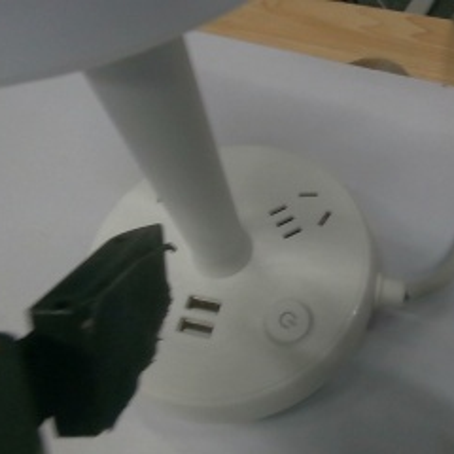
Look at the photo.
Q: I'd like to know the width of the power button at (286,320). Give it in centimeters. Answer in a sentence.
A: A grasp on the power button at (286,320) requires a jaw opening of about 1.6 cm.
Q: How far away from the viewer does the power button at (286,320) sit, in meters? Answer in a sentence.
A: The power button at (286,320) appears at a camera distance of 0.143 m.
